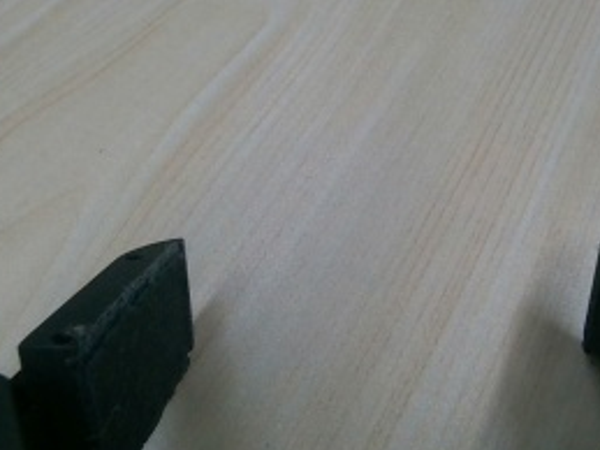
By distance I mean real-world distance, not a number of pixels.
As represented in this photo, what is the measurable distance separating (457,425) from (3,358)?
0.091 metres

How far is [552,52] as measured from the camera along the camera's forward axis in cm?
13.7

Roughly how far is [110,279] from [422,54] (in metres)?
0.105

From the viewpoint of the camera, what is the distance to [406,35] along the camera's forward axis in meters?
0.144

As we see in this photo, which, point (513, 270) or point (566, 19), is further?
point (566, 19)

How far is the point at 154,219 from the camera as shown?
0.393ft

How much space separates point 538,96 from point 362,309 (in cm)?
7.7

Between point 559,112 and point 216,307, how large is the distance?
0.325 ft

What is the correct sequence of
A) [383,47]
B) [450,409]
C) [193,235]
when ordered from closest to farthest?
1. [450,409]
2. [193,235]
3. [383,47]

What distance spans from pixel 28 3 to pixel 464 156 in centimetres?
13.8

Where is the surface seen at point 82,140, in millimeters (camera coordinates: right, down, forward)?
(-55, -21, 133)

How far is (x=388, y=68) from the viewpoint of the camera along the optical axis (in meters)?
0.138

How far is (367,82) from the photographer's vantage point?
0.136 m

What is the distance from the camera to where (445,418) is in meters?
0.093

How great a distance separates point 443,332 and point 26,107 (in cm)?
12.1

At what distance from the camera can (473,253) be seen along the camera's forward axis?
4.29 inches

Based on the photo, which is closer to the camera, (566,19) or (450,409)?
(450,409)

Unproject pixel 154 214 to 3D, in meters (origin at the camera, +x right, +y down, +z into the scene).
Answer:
(-0.034, -0.002, 0.120)

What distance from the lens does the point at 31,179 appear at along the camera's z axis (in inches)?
5.04

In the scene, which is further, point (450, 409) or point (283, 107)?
point (283, 107)

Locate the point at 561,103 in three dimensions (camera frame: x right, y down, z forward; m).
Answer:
(0.069, -0.032, 0.128)

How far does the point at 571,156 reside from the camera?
0.391 ft

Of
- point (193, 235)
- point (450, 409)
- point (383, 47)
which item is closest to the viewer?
point (450, 409)
